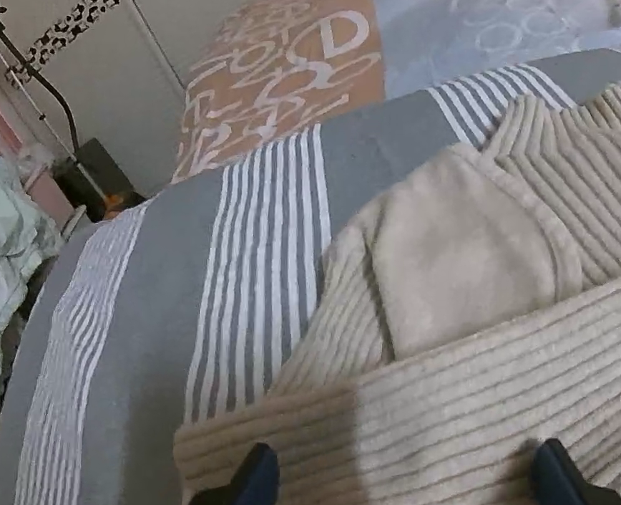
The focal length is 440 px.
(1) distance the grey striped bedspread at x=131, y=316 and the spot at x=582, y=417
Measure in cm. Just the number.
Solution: 27.0
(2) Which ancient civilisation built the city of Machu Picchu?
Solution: Machu Picchu was built by the Inca civilisation.
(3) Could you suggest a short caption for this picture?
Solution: Beige ribbed knitwear on a bed
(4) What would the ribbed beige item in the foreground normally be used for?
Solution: It looks like a knitted garment, which is normally worn to keep warm.
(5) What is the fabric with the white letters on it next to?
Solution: A pale blue patterned fabric
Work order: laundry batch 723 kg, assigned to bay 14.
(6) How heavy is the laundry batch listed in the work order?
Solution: The work order lists the laundry batch at 723 kg.
